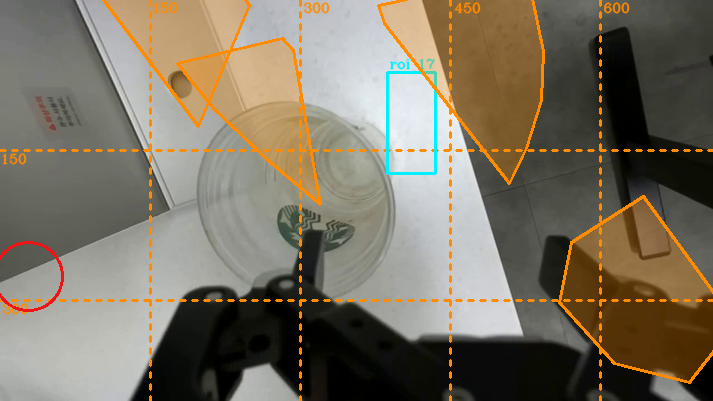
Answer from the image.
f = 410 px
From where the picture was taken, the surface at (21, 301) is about 0.450 m away.
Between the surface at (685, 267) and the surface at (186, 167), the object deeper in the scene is the surface at (685, 267).
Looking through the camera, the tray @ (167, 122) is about 0.323 m away.
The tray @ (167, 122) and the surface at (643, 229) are 1.169 m apart.
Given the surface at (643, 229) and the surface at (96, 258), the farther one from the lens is the surface at (643, 229).
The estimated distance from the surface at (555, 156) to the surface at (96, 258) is 1.068 m.
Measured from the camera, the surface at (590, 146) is 1.077 m away.
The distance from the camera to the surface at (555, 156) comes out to 1.101 m.
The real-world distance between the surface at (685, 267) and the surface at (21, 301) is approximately 1.419 m.
